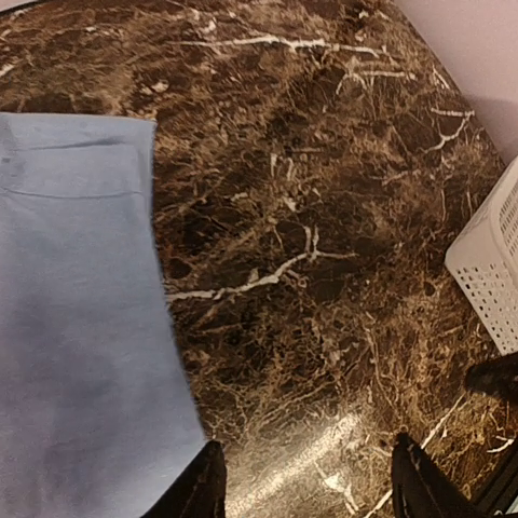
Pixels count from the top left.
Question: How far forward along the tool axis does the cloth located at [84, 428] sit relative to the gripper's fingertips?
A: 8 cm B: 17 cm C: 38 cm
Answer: A

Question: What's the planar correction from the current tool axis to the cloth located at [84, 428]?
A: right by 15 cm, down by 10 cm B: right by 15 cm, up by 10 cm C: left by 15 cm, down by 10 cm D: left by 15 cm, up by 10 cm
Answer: C

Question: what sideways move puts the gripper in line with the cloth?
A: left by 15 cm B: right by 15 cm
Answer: A

